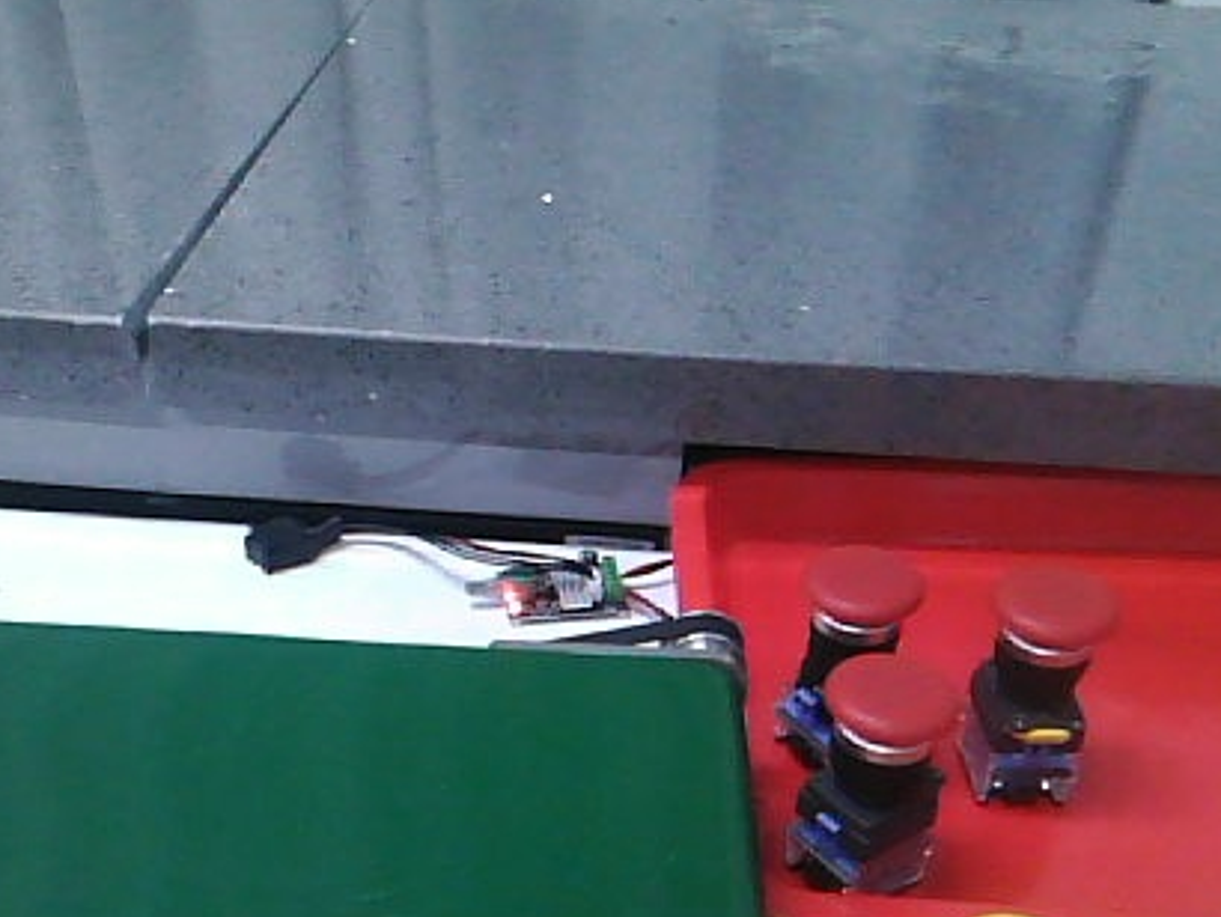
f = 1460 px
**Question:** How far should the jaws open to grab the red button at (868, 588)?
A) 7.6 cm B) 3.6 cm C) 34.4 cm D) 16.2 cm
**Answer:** B

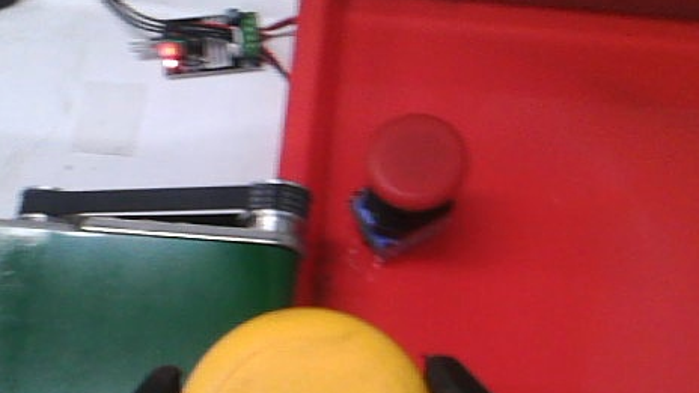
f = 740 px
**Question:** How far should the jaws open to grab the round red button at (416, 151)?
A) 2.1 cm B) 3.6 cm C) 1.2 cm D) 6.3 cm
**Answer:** B

